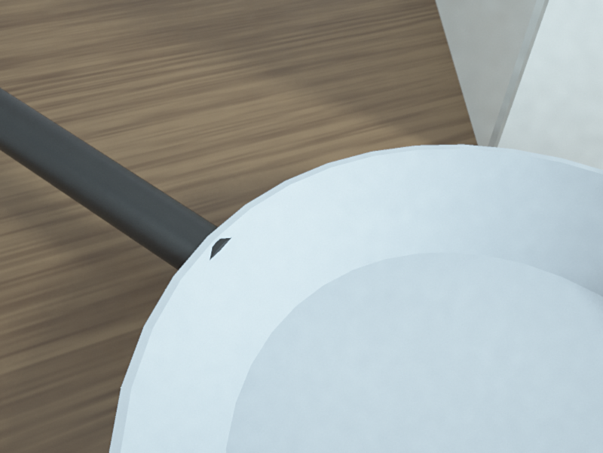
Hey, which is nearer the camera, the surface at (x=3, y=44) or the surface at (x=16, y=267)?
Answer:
The surface at (x=16, y=267) is closer to the camera.
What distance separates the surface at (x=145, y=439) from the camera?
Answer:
Approximately 15.3 cm.
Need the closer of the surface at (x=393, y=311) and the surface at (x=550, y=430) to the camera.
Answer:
It looks like the surface at (x=550, y=430) is nearer.
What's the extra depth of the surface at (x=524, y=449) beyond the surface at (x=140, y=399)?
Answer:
About 3.0 cm.
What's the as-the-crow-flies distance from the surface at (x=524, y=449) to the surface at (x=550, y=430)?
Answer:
My estimate is 1.3 cm.
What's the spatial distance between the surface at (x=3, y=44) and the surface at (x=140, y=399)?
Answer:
approx 33.0 cm
